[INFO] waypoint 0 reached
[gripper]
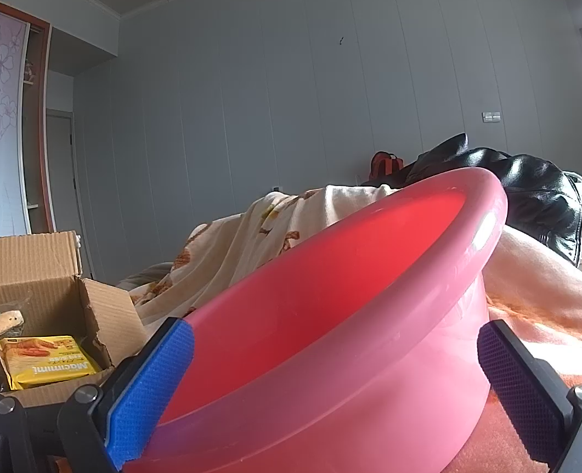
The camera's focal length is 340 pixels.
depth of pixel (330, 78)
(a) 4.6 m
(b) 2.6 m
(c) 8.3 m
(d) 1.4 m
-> (b)
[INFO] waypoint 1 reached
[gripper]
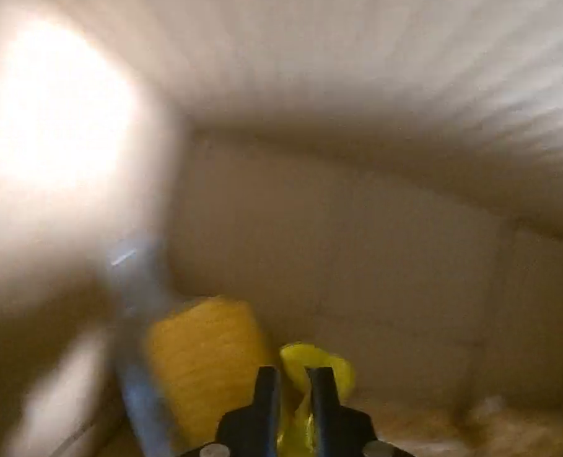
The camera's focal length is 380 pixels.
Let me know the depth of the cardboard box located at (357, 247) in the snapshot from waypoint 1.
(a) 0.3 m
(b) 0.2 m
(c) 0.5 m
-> (b)
